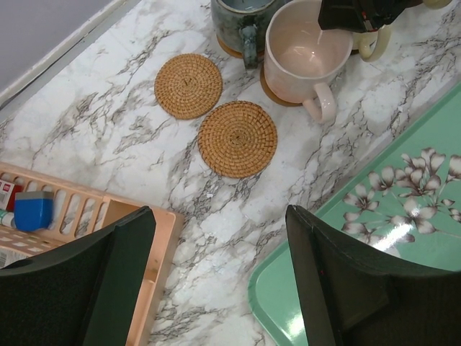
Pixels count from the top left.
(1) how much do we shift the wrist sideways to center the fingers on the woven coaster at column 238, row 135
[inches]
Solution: 0.6 inches to the right.
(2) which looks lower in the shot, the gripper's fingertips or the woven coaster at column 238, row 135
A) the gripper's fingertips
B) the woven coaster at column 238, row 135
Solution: A
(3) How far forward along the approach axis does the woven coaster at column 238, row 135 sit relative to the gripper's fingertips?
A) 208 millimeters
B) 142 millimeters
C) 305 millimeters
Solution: A
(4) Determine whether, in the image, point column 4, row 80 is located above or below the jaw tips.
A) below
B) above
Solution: B
